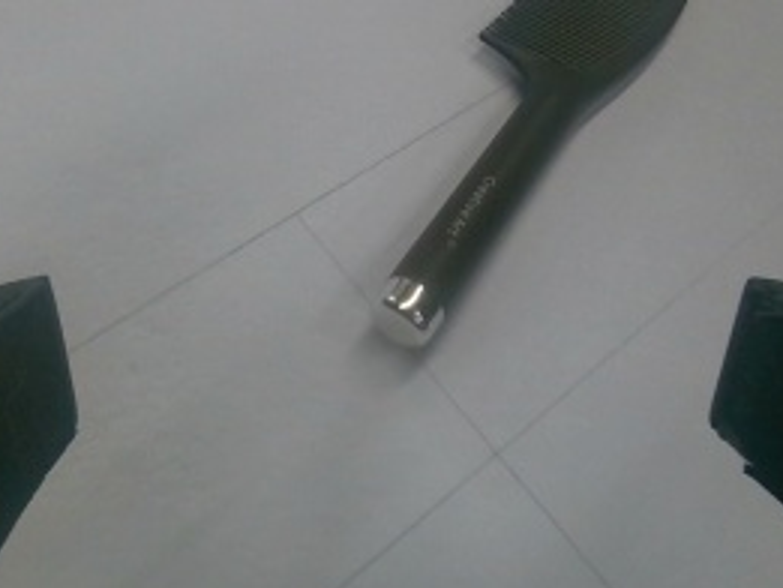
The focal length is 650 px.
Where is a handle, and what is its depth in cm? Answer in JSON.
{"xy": [442, 259], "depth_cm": 17.6}
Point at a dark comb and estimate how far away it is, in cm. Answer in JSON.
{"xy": [577, 43], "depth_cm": 22.0}
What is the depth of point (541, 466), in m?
0.181
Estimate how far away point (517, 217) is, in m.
0.207
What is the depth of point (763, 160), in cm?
22.6
